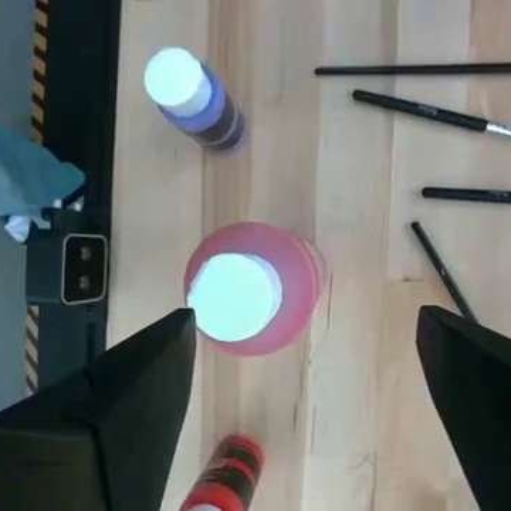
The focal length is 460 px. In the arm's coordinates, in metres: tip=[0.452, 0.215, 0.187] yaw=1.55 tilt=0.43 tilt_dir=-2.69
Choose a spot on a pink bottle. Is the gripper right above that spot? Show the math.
Pink bottle: at (246, 290)
Spot straight below the gripper: (352, 290)
Gap right in the picture ≈ -0.025 m
Gap up in the picture ≈ 0.008 m
Picture right, in the arm's axes = (cos(yaw), sin(yaw)) = (cos(1.55), sin(1.55)) = (0.021, 1.000)
Picture up, in the arm's axes = (-sin(yaw), cos(yaw)) = (-1.000, 0.021)
Move = gap right * picture right + gap up * picture up = -0.025 * (0.021, 1.000) + 0.008 * (-1.000, 0.021) = (-0.009, -0.025) m
Goal = tip + move = (0.452, 0.215) + (-0.009, -0.025) = (0.443, 0.190) m
Length of the move = sqrt((-0.009)^2 + (-0.025)^2) = 0.027 m
Lined up (within 0.02 m)? 0.027 >= 0.02, so no
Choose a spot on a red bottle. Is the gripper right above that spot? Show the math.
Red bottle: at (217, 477)
Spot straight below the gripper: (352, 290)
Gap right in the picture ≈ -0.073 m
Gap up in the picture ≈ -0.104 m
Picture right, in the arm's axes = (cos(yaw), sin(yaw)) = (cos(1.55), sin(1.55)) = (0.021, 1.000)
Picture up, in the arm's axes = (-sin(yaw), cos(yaw)) = (-1.000, 0.021)
Move = gap right * picture right + gap up * picture up = -0.073 * (0.021, 1.000) + (-0.104) * (-1.000, 0.021) = (0.102, -0.075) m
Goal = tip + move = (0.452, 0.215) + (0.102, -0.075) = (0.554, 0.140) m
Length of the move = sqrt(0.102^2 + (-0.075)^2) = 0.127 m
Lined up (within 0.02 m)? 0.127 >= 0.02, so no
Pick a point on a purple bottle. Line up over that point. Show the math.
Purple bottle: at (193, 94)
Spot straight below the gripper: (352, 290)
Gap right in the picture ≈ -0.067 m
Gap up in the picture ≈ 0.094 m
Picture right, in the arm's axes = (cos(yaw), sin(yaw)) = (cos(1.55), sin(1.55)) = (0.021, 1.000)
Picture up, in the arm's axes = (-sin(yaw), cos(yaw)) = (-1.000, 0.021)
Move = gap right * picture right + gap up * picture up = -0.067 * (0.021, 1.000) + 0.094 * (-1.000, 0.021) = (-0.095, -0.065) m
Goal = tip + move = (0.452, 0.215) + (-0.095, -0.065) = (0.357, 0.150) m
Length of the move = sqrt((-0.095)^2 + (-0.065)^2) = 0.115 m
Lined up before moving (within 0.02 m)? 0.115 >= 0.02, so no
